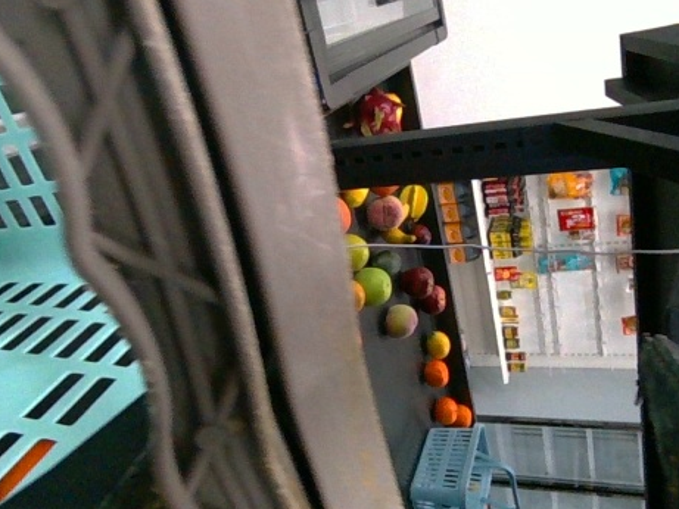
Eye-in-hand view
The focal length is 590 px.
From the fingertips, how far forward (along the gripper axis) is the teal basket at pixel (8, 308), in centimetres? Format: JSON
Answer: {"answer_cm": 14.2}
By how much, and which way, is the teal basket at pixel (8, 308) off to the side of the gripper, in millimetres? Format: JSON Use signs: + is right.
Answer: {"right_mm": -188}
